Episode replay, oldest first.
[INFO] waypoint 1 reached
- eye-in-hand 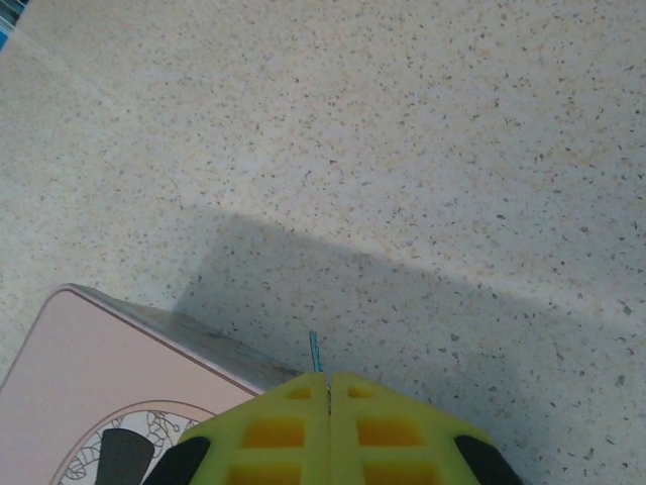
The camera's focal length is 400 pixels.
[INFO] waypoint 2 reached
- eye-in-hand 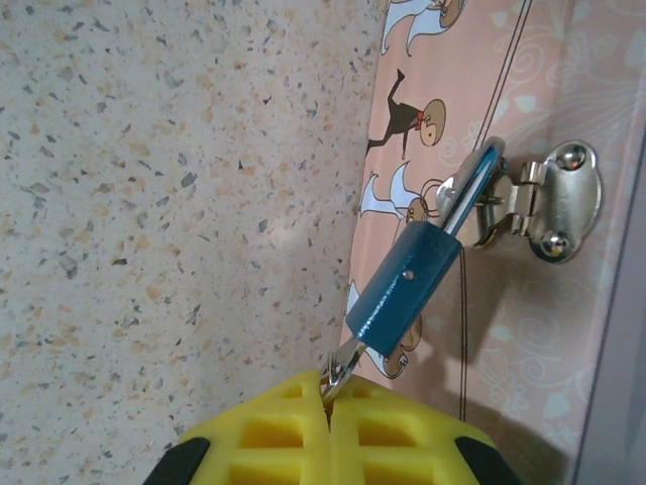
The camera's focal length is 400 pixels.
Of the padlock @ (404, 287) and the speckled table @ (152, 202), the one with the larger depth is the speckled table.
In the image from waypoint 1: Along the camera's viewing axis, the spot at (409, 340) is 8.3 inches out.
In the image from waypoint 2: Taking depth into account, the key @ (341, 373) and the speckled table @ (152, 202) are 2.8 inches apart.
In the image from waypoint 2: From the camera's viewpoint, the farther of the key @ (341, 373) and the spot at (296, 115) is the spot at (296, 115).
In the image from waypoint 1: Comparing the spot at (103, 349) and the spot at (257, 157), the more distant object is the spot at (257, 157).
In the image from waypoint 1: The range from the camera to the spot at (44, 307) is 7.6 inches.
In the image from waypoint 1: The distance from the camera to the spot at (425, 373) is 8.0 inches.
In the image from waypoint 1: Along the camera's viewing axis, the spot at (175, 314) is 9.3 inches out.
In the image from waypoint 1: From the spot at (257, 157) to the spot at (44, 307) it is 6.4 inches.
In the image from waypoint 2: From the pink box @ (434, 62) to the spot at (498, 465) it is 4.1 inches.
